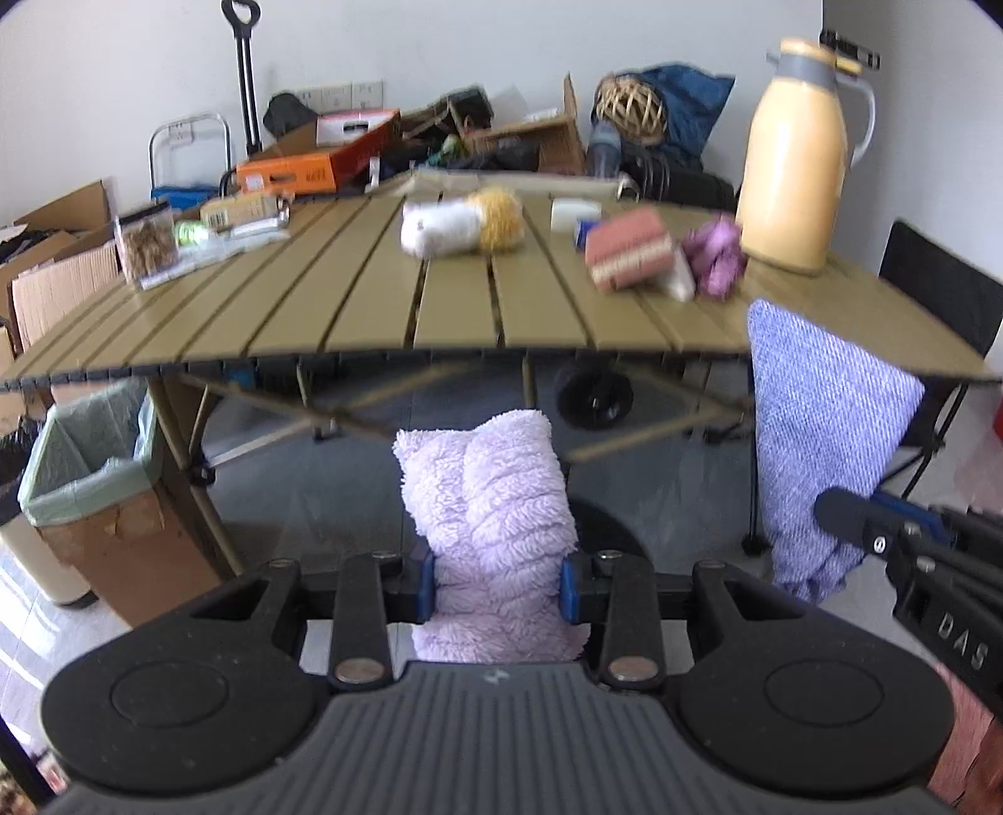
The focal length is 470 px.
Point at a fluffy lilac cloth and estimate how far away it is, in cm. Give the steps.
Location: (496, 502)
Edge pixels: (429, 547), (576, 532)
Apparent size = √((576 − 429)² + (547 − 532)²) = 148 px
Physical size ≈ 3.8 cm
Distance from the camera = focal length × physical size ÷ apparent size = 470 × 3.8 ÷ 148 = 12.1 cm
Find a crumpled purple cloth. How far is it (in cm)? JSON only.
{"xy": [715, 254], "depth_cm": 35.0}
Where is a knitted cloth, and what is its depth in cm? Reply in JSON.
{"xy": [822, 433], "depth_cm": 15.5}
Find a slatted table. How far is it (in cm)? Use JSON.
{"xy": [351, 301], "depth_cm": 34.8}
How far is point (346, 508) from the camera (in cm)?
81.6
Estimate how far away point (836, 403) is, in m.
0.148
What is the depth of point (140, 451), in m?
0.420
